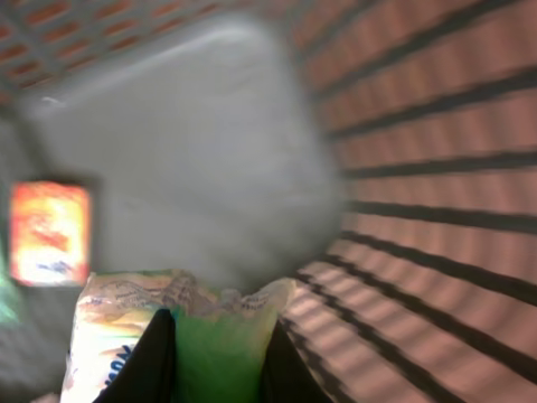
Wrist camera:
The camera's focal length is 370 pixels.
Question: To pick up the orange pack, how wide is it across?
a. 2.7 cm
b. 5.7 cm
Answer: b

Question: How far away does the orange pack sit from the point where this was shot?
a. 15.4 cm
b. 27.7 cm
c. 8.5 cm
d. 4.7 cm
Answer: b

